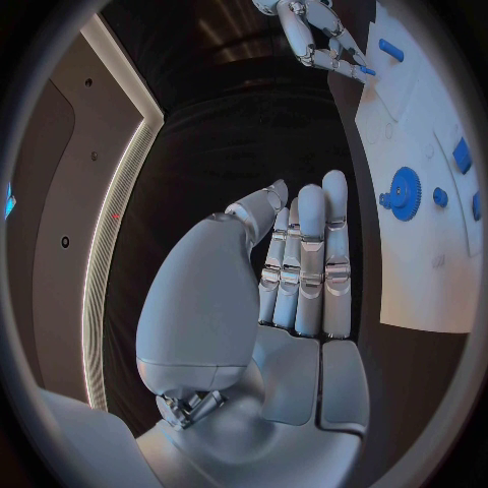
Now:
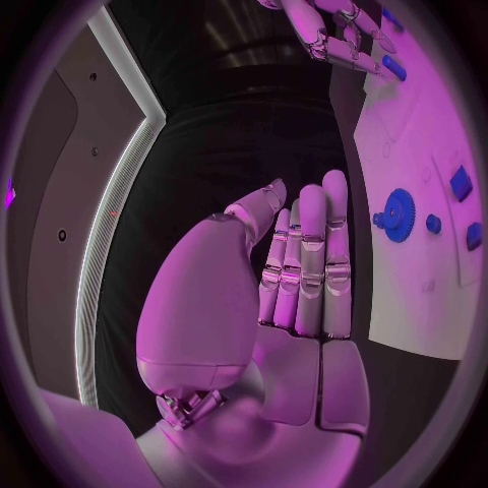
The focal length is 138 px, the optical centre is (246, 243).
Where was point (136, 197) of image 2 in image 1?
[138, 199]
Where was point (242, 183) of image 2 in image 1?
[244, 176]
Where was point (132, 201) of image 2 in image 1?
[134, 203]
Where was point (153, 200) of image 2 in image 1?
[154, 200]
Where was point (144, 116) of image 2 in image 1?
[142, 117]
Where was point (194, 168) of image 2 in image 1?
[195, 165]
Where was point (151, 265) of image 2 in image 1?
[156, 265]
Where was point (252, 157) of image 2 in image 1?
[253, 149]
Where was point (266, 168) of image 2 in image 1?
[268, 159]
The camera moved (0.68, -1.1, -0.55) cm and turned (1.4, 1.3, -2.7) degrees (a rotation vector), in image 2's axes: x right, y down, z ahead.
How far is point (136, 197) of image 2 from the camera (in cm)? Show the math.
Same point in image 1: (138, 199)
Lens distortion: too large to triangulate
Depth by eye ≈ 107.2 cm
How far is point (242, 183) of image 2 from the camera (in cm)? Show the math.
Same point in image 1: (244, 176)
Lens distortion: too large to triangulate
Depth by eye ≈ 75.1 cm
